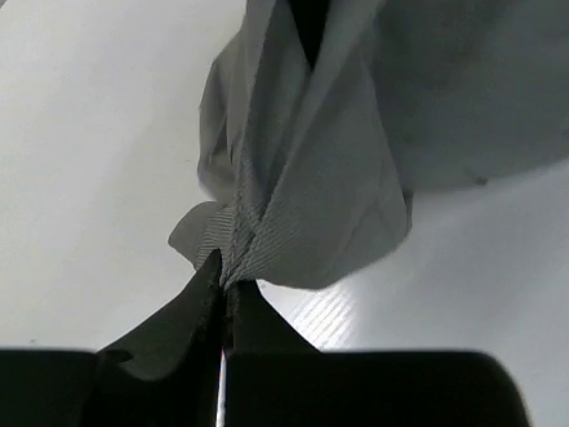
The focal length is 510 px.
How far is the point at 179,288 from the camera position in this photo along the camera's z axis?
0.421m

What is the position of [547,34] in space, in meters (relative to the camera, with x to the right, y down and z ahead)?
(0.183, -0.125, 0.361)

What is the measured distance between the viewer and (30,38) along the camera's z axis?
49.3 centimetres

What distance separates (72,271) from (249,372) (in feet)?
1.490

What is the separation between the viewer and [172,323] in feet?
0.294

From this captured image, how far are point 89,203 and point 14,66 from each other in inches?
6.90

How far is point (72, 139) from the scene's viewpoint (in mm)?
465

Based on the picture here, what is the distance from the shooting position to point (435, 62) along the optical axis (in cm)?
36.5

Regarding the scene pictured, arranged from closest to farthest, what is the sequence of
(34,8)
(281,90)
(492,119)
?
1. (281,90)
2. (492,119)
3. (34,8)

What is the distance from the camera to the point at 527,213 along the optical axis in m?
0.375

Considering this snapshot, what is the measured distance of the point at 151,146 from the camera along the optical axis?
446 mm

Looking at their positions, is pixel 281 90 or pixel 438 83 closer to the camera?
pixel 281 90

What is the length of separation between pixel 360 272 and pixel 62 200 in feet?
0.912

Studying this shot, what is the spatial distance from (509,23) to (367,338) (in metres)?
0.248

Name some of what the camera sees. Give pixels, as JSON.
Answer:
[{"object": "skirt", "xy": [351, 133]}]

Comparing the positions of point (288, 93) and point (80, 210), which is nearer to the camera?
point (288, 93)

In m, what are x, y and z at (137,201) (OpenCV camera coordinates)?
(-0.130, -0.010, 0.441)

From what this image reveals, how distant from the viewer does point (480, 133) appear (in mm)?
363
